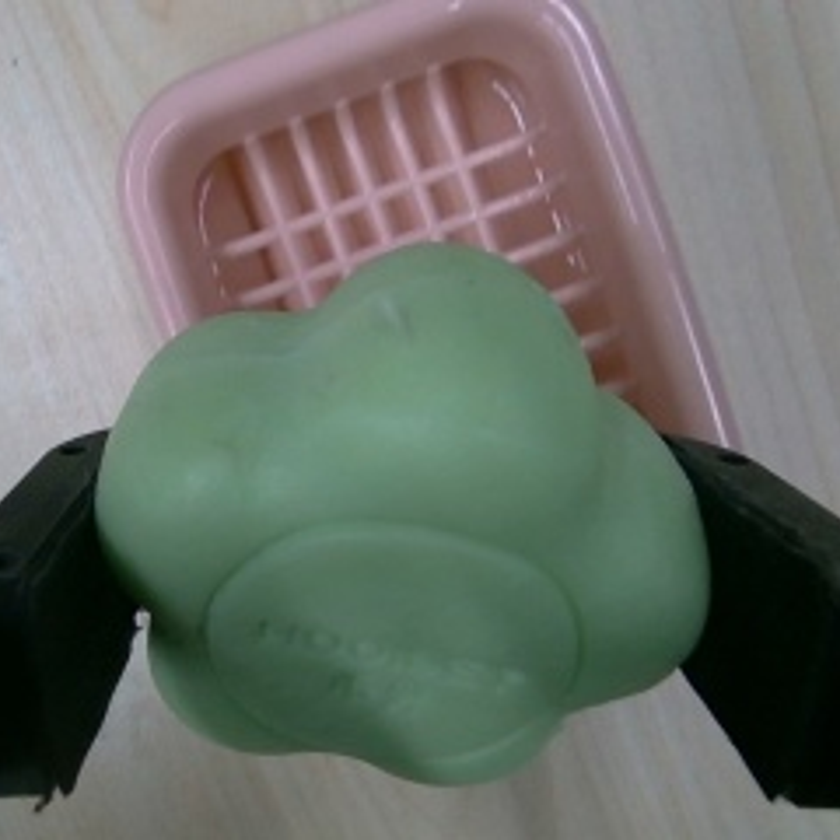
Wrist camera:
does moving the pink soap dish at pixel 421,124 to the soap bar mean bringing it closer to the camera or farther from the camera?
Closer
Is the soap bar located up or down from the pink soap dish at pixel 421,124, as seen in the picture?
Down
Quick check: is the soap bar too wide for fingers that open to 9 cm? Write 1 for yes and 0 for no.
0
